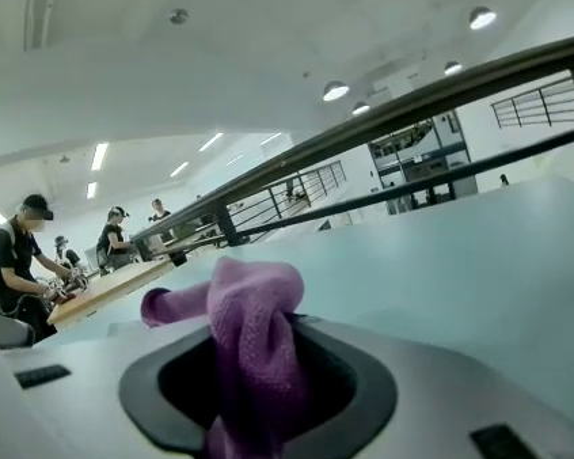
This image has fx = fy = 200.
the cloth seen at x=251, y=371 vs the railing seen at x=436, y=125, which is further away

The railing

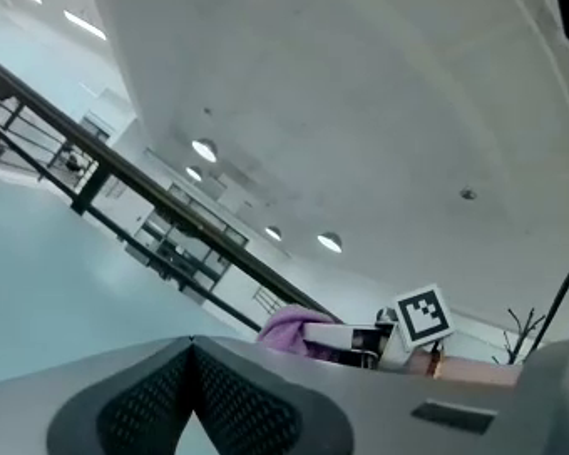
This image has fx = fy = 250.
the cloth seen at x=292, y=325 vs the spot at pixel x=241, y=59, which is further away

The spot at pixel x=241, y=59

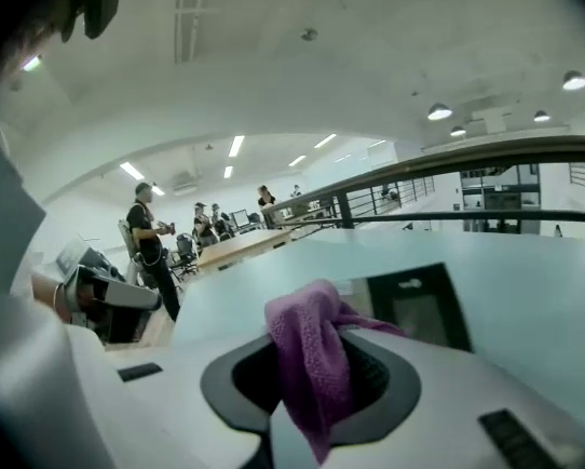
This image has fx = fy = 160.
the spot at pixel x=175, y=137 vs the cloth seen at x=312, y=357, which is further away

The spot at pixel x=175, y=137

